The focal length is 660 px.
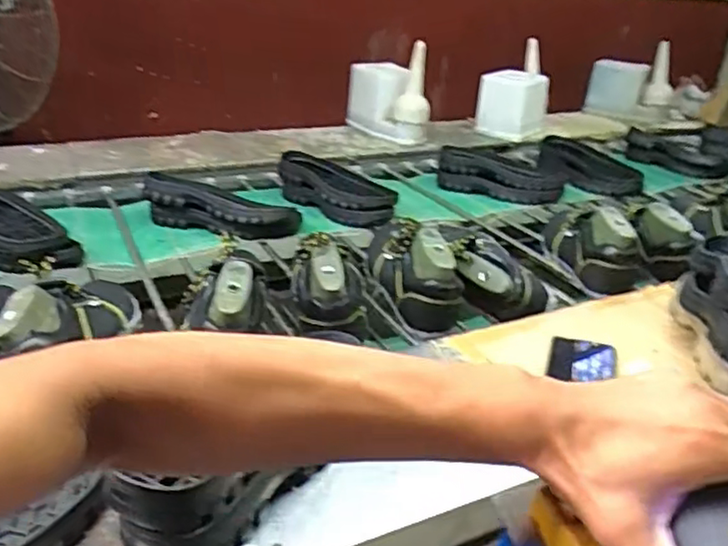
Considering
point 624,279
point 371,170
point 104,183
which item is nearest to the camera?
point 624,279

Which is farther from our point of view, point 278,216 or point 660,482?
point 278,216

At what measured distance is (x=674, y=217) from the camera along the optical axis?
1.054 meters

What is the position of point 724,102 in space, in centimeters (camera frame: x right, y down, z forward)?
(119.6, -56.7, 215.9)

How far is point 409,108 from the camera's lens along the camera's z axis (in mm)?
1786

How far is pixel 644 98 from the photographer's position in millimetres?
2222

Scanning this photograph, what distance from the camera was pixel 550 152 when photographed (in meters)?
1.792

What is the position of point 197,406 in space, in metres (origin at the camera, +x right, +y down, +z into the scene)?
(-0.082, 0.066, 0.327)

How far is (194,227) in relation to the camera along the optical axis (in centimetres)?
118.5

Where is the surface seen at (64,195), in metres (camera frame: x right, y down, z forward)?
(-0.603, -0.156, 1.341)

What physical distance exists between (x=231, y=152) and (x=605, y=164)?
95.2 centimetres

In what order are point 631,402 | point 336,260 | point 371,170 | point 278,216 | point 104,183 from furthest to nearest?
1. point 371,170
2. point 104,183
3. point 278,216
4. point 336,260
5. point 631,402

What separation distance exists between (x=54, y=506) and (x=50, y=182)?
0.993 metres

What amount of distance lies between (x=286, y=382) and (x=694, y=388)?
21.5 cm

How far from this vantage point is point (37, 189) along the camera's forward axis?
52.40 inches

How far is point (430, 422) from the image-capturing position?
1.141 feet

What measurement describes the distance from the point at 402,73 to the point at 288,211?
93.2 cm

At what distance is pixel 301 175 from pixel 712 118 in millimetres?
1609

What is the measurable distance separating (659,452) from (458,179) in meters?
1.260

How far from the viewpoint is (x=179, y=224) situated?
1.193 metres

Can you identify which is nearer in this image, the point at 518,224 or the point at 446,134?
the point at 518,224

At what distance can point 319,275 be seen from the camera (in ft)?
2.645

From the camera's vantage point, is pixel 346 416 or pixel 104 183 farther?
pixel 104 183
